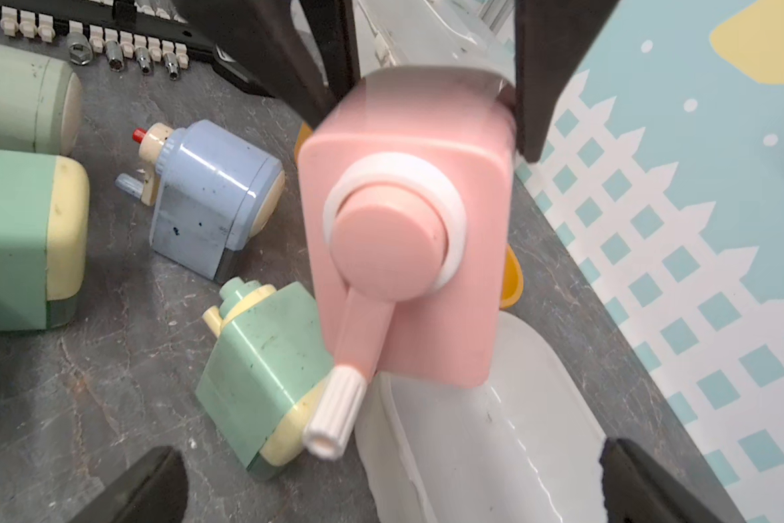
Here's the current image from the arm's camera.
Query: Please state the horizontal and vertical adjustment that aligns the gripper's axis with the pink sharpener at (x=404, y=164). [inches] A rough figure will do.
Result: Right: 0 inches, up: 2 inches
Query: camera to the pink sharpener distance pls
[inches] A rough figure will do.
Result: Roughly 4 inches
